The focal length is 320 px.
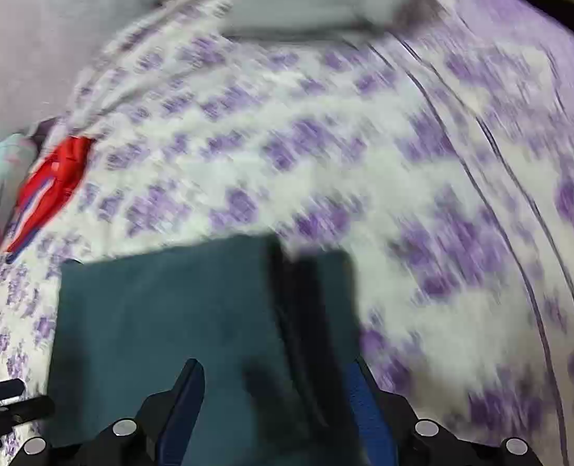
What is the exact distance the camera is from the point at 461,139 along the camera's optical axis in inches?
7.81

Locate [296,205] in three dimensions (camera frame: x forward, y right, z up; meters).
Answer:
(0.217, 0.006, 0.019)

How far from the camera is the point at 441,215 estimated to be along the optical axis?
0.562 feet

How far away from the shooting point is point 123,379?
0.176m

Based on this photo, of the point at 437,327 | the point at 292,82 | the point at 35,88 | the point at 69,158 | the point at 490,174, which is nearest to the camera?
the point at 437,327

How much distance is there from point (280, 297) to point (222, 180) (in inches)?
5.48

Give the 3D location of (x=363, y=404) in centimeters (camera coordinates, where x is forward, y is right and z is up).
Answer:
(9.1, 2.5, -5.4)

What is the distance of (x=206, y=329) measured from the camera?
16.6 centimetres

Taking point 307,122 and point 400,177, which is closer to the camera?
point 400,177

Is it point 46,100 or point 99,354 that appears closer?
point 99,354

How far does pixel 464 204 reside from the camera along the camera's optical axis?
0.169m

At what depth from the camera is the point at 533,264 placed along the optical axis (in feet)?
0.436

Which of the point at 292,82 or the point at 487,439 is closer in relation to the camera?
the point at 487,439

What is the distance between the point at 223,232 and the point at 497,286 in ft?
0.593

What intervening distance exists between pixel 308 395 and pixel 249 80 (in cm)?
35.2

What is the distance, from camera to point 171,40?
444 mm

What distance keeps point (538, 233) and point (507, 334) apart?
64 mm

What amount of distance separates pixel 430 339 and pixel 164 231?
0.218 metres

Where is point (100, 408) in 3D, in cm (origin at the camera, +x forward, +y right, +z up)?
(17.3, -13.3, -11.9)

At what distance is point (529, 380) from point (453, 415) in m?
0.041

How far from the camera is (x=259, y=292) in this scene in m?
0.162

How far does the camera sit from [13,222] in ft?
1.672

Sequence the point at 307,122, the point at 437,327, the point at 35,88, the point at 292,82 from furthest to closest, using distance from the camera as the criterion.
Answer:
the point at 35,88, the point at 292,82, the point at 307,122, the point at 437,327
